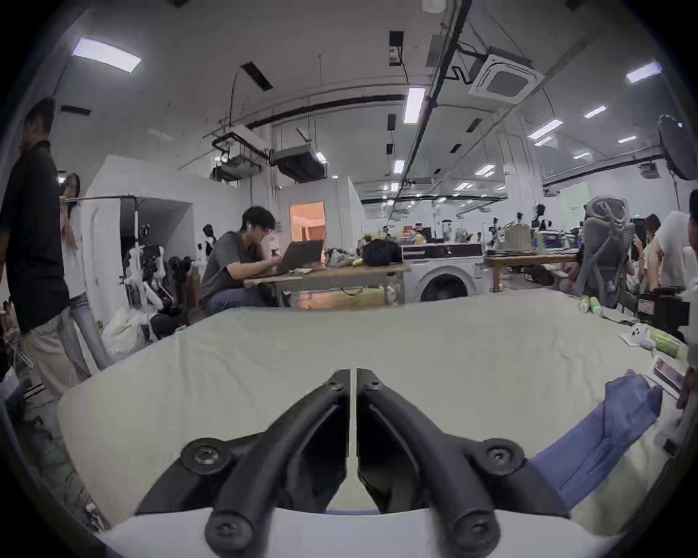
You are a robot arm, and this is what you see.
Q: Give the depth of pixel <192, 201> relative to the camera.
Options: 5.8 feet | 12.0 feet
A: 12.0 feet
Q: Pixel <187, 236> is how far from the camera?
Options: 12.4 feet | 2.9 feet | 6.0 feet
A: 12.4 feet
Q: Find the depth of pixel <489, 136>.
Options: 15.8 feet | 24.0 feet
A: 15.8 feet
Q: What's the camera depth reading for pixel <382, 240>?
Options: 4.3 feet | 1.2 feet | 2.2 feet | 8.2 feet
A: 4.3 feet
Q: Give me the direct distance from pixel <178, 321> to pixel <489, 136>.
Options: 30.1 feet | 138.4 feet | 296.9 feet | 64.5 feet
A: 30.1 feet
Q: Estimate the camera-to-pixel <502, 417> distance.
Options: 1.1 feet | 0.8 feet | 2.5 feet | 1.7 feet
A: 0.8 feet
